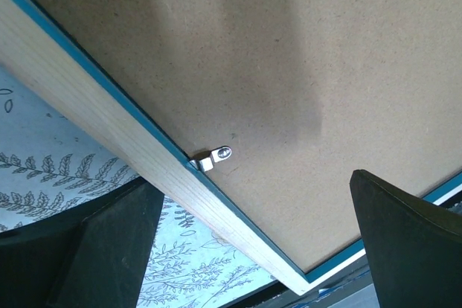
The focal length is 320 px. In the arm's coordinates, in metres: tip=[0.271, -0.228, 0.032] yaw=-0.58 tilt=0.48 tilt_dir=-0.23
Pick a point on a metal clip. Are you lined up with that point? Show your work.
Metal clip: at (204, 161)
Spot straight below the gripper: (240, 143)
Gap right in the image ~ -0.021 m
Gap up in the image ~ -0.001 m
Image right, in the arm's axes = (cos(yaw), sin(yaw)) = (cos(-0.58), sin(-0.58)) = (0.836, -0.548)
Image up, in the arm's axes = (-sin(yaw), cos(yaw)) = (0.548, 0.836)
Move = gap right * image right + gap up * image up = -0.021 * (0.836, -0.548) + (-0.001) * (0.548, 0.836) = (-0.018, 0.011) m
Target = tip + move = (0.271, -0.228) + (-0.018, 0.011) = (0.253, -0.217) m
Length of the move = sqrt((-0.018)**2 + 0.011**2) = 0.021 m
Lined up (within 0.02 m)? 0.021 >= 0.02, so no
